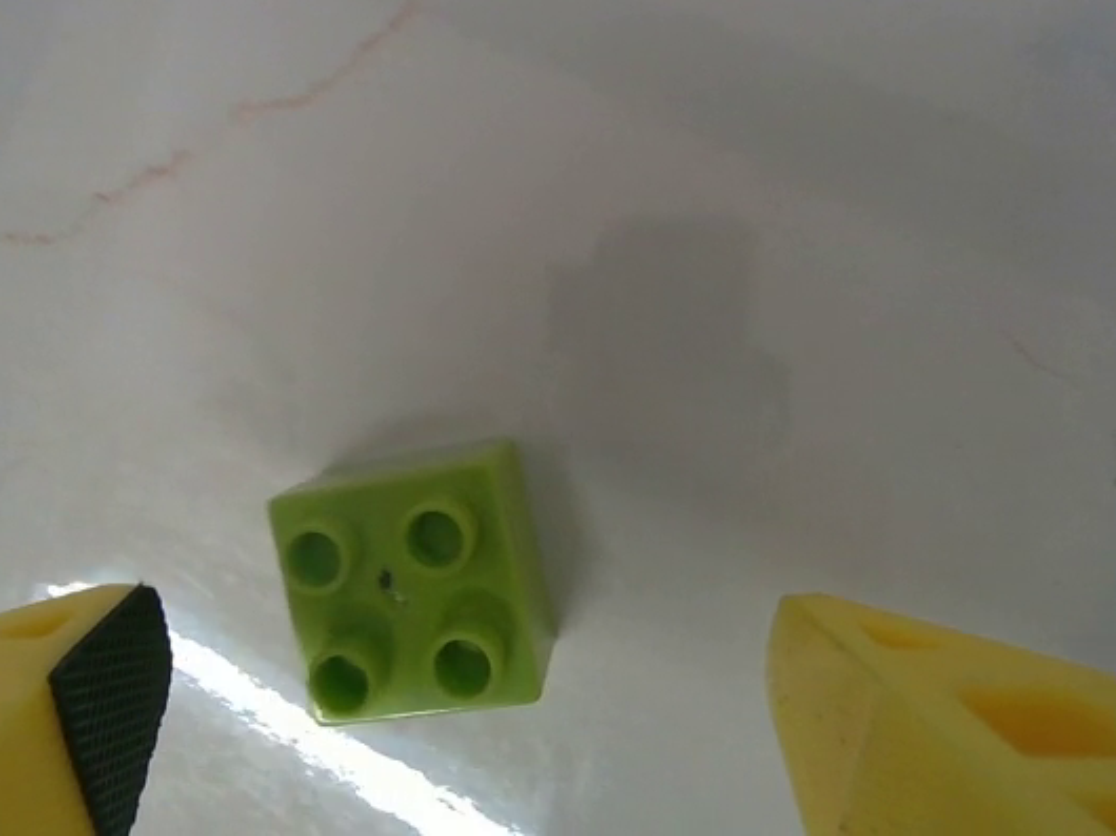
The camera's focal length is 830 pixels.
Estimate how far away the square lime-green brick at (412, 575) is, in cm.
10.6
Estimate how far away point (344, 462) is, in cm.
12.9
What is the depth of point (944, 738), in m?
0.062
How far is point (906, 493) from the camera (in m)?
0.111
